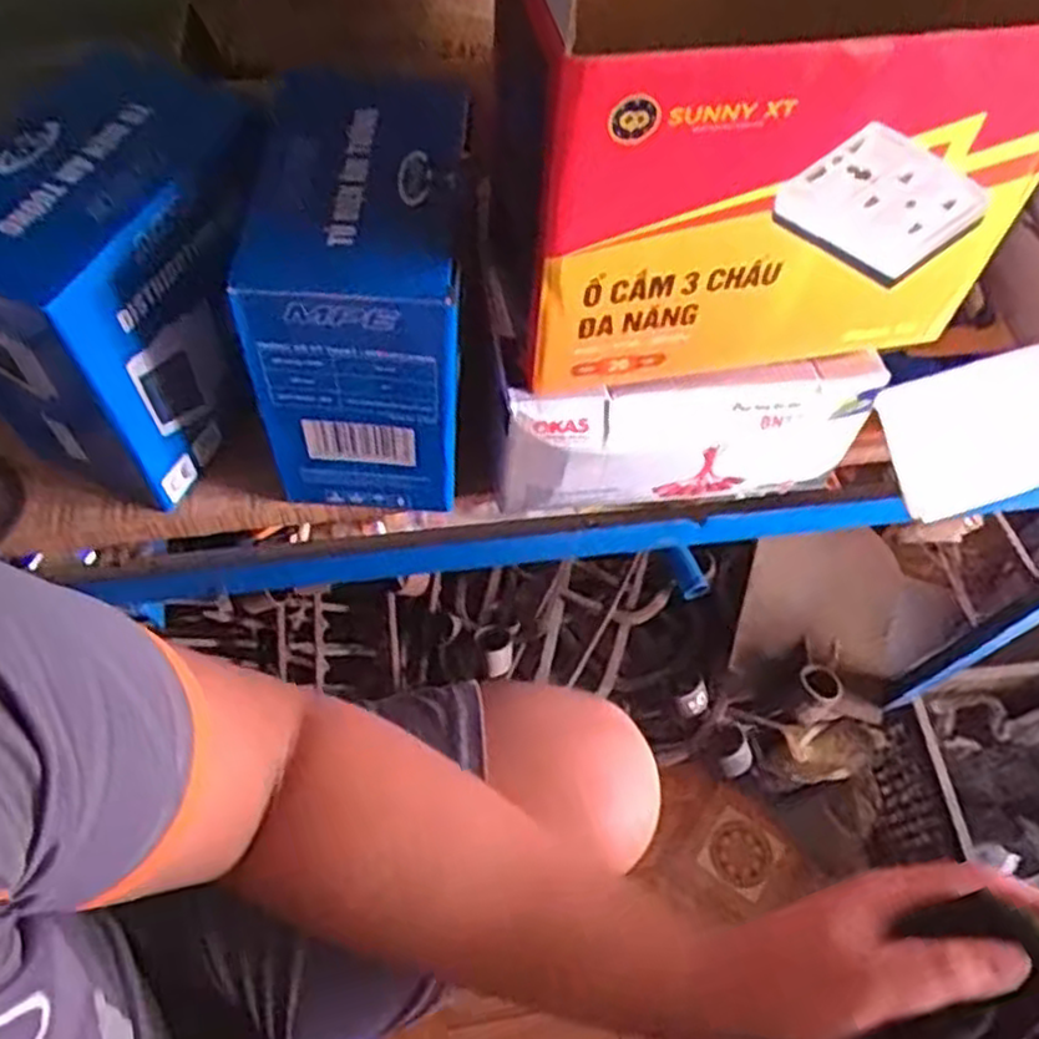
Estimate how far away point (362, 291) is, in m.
0.408
